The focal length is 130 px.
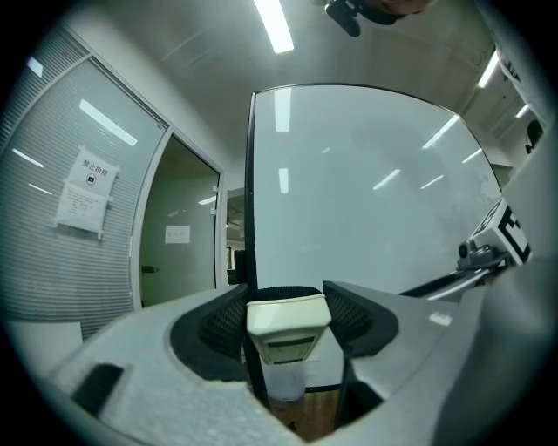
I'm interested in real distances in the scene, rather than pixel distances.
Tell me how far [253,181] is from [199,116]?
182.3 cm

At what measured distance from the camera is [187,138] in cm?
108.6

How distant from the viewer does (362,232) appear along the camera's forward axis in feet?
0.723

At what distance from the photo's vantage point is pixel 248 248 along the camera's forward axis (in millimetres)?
238

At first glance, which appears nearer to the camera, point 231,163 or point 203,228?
point 203,228

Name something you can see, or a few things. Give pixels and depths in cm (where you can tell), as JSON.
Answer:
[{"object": "clear box", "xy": [284, 381]}, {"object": "eraser", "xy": [288, 325], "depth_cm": 5.8}]

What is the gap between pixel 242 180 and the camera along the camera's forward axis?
5.792 ft

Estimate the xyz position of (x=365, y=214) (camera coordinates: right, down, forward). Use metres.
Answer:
(0.161, -0.014, 0.225)

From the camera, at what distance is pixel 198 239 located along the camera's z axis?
1278mm

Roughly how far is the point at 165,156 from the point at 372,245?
60.57 inches

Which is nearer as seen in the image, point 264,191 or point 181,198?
point 264,191

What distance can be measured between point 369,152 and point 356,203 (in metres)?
0.136

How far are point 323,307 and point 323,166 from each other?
0.262 metres

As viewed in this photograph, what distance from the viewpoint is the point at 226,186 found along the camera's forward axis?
1722 millimetres

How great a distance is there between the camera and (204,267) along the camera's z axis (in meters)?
1.286

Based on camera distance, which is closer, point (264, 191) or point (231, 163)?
point (264, 191)

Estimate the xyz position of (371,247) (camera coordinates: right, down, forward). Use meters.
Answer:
(0.167, 0.048, 0.212)

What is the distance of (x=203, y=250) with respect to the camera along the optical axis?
4.321 ft
